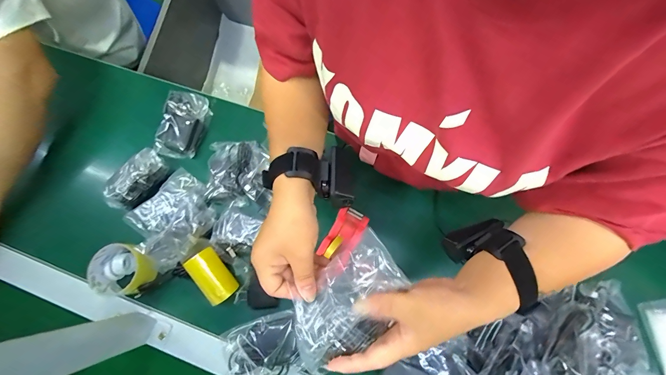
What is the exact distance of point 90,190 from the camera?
2.196 feet

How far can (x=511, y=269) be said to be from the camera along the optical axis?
288 mm

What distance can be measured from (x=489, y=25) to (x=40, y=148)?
77.8 cm

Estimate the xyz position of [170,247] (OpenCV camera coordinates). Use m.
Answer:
(-0.262, 0.098, 0.491)

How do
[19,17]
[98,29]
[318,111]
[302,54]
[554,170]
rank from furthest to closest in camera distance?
[98,29] → [19,17] → [318,111] → [302,54] → [554,170]

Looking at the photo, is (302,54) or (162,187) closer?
(302,54)

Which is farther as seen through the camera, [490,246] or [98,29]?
[98,29]

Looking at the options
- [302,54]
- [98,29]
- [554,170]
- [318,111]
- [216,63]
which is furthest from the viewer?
[216,63]

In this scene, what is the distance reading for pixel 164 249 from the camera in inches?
19.27

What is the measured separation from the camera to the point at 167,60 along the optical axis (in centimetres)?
81.9

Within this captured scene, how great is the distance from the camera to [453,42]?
0.18 metres

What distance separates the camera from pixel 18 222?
1.852ft

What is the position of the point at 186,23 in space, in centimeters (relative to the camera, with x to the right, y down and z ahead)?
(-40.9, -45.9, 84.9)

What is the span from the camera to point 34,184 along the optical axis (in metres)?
0.60

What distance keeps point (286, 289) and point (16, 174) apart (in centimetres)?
61.9

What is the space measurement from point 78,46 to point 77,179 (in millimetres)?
378

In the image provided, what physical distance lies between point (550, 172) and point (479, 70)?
123 millimetres

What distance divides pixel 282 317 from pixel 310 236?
0.24 meters

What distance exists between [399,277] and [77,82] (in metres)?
0.76

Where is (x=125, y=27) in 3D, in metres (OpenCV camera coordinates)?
(-0.584, -0.450, 0.853)

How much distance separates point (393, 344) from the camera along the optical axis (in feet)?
0.88

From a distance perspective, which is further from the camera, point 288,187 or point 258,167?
point 258,167

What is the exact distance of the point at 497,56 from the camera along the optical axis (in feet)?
0.59
